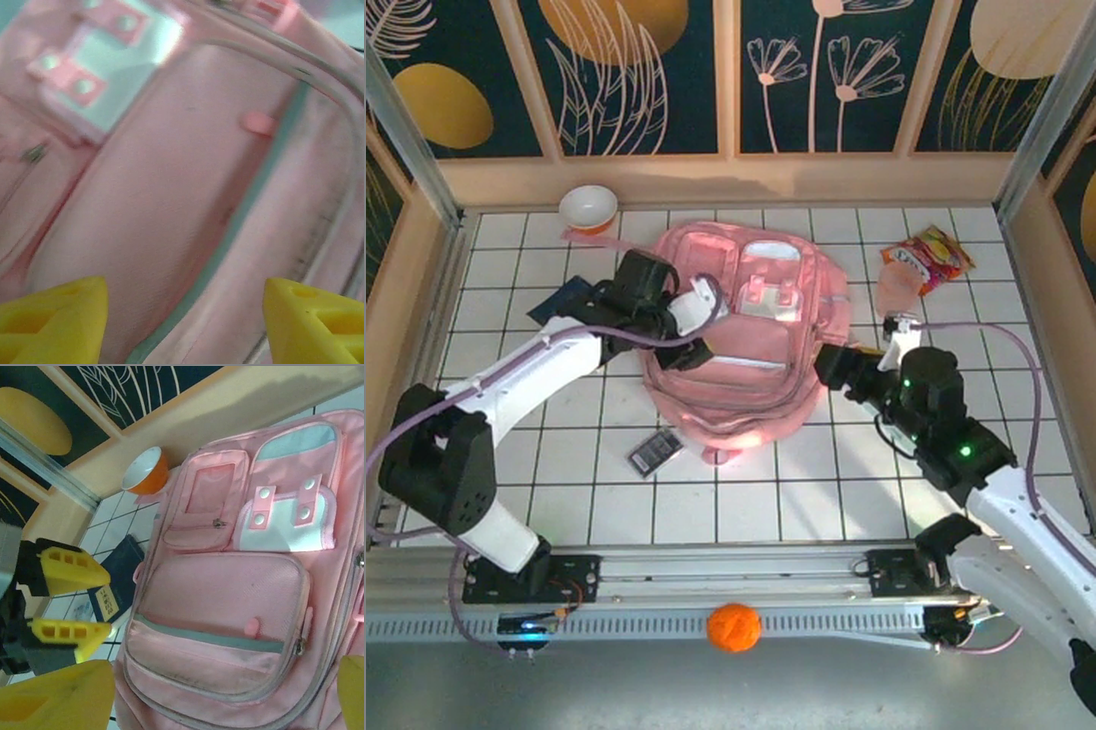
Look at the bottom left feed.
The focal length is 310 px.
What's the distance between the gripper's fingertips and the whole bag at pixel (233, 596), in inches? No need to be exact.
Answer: Roughly 9 inches.
